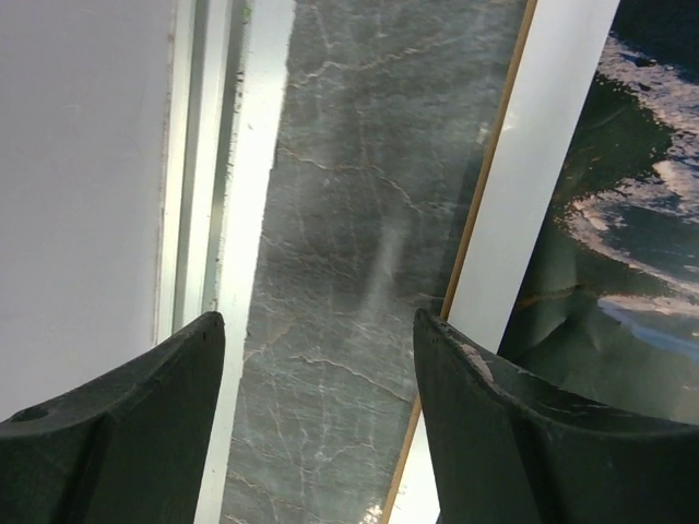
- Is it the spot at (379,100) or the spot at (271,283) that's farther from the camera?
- The spot at (271,283).
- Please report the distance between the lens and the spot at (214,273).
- Approx. 21.7 cm.
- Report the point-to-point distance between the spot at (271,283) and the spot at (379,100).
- Approx. 7.4 cm.
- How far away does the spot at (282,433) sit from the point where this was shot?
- Approx. 19.2 cm.
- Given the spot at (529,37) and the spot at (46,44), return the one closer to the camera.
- The spot at (529,37).
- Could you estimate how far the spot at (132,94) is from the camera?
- Approx. 20.2 cm.
